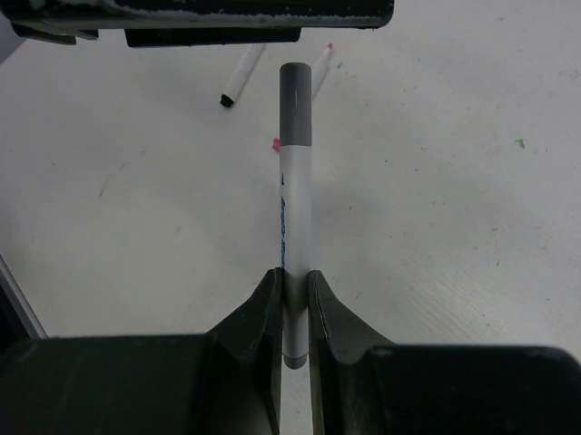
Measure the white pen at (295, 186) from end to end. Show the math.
Real size ≈ 12.4 cm
Edges: (295, 62), (295, 368)
Size in pixels = 368 − 62 = 306 px
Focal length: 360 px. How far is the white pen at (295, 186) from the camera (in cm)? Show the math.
Depth = focal length × real size ÷ size in pixels = 360 × 12.4 ÷ 306 = 14.6 cm
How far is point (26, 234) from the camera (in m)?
0.347
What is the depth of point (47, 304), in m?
0.317
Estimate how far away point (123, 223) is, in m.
0.322
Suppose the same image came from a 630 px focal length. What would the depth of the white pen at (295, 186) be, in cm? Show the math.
Depth = focal length × real size ÷ size in pixels = 630 × 12.4 ÷ 306 = 25.5 cm
